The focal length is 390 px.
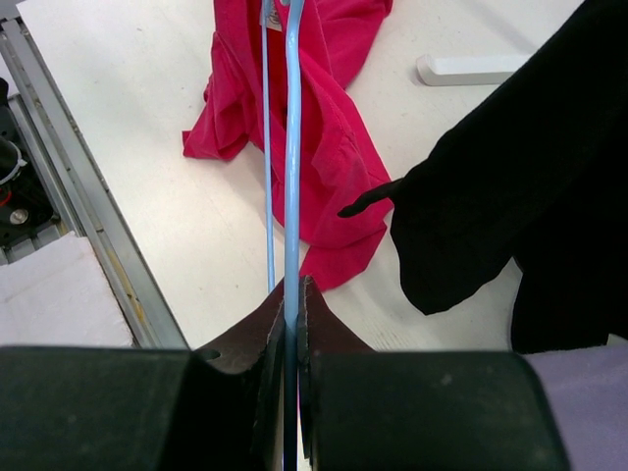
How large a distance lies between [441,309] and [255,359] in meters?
0.288

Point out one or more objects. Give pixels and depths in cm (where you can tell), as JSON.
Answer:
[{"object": "t-shirt", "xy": [330, 128], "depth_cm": 32.3}, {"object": "hanger", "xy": [292, 148]}]

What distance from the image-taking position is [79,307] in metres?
0.396

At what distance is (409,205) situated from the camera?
243 mm

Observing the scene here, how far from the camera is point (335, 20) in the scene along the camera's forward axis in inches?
19.62

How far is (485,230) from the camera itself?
8.97 inches

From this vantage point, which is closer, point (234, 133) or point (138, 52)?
point (234, 133)

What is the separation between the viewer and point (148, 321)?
1.288 ft

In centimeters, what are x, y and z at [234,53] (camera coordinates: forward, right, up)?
(34.4, -7.2, 16.9)

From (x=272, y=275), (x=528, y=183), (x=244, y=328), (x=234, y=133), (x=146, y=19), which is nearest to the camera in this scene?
(x=244, y=328)

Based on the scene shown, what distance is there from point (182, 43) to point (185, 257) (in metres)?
0.322

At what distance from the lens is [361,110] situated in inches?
18.97

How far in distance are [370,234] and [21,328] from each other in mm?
373

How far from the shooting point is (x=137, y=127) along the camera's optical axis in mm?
482

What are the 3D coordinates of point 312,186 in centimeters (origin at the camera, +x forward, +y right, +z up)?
(39.1, -0.2, 5.5)

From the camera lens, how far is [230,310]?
1.284 ft

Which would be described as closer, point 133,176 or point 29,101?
point 133,176

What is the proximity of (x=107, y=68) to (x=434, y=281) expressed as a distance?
0.515m
